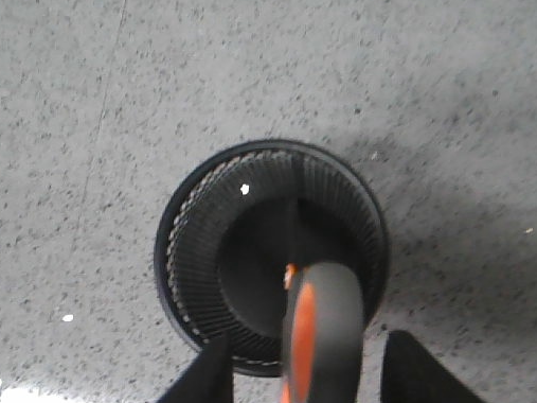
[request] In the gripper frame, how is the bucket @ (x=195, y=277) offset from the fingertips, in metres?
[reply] Measured from the fingertips in the tool frame, the bucket @ (x=195, y=277) lies 0.051 metres left, 0.030 metres down and 0.116 metres forward.
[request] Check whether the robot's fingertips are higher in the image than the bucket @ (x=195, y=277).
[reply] No.
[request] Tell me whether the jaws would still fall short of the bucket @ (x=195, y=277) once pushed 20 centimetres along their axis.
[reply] no
